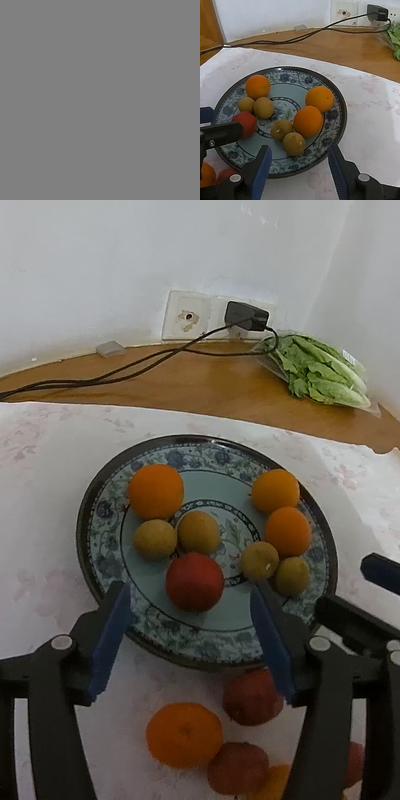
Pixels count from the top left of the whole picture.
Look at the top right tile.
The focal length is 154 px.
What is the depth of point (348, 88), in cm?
23.5
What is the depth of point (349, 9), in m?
0.38
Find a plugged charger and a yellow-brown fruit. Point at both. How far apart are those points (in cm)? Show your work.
Plugged charger: at (376, 13), depth ≈ 32.6 cm
Yellow-brown fruit: at (293, 144), depth ≈ 15.0 cm
Offset across the image ≈ 37.2 cm
Depth offset = 32.6 − 15.0 = 17.6 cm
Total distance = √(offset across the image² + depth offset²) = √(37.2² + 17.6²) = 41.2 cm
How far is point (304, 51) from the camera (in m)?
0.33
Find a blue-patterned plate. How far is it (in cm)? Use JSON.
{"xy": [285, 76], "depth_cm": 24.3}
